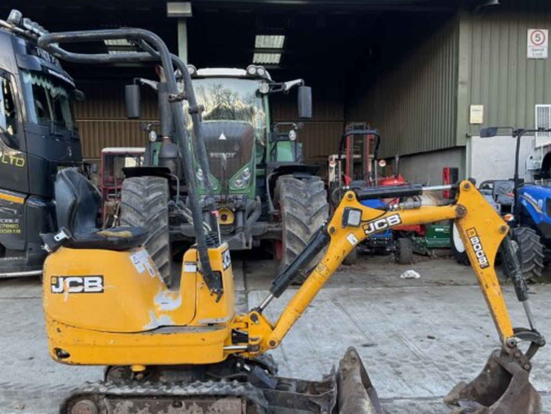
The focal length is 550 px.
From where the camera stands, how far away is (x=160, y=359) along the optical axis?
3.06 metres

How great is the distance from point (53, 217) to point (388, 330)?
5.10 metres

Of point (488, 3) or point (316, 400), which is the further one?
point (488, 3)

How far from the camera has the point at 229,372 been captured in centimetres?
329

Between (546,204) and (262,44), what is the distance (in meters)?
13.6

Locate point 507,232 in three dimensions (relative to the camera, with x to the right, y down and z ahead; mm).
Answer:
(1376, 155, 3239)

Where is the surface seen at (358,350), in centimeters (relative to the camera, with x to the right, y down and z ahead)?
(71, 122, 460)

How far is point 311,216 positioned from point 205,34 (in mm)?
12823

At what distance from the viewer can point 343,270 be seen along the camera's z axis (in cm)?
884

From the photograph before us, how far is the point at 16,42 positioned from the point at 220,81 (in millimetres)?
2782

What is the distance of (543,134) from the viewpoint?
1146cm

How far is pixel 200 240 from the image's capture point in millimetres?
2931

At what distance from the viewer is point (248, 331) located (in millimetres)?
3198

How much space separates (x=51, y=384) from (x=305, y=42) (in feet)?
55.5

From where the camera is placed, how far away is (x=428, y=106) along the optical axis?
13106 millimetres

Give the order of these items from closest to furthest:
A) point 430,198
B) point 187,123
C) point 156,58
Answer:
point 156,58 < point 430,198 < point 187,123

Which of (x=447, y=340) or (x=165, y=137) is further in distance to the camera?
(x=165, y=137)

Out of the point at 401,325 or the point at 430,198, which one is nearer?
the point at 430,198

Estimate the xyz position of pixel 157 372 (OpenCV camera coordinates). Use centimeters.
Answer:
(-71, 100, 325)

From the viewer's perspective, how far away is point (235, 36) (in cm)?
1831

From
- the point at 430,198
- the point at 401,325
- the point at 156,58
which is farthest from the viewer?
the point at 401,325

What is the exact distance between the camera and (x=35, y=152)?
24.4 ft

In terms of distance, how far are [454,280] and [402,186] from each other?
501 cm
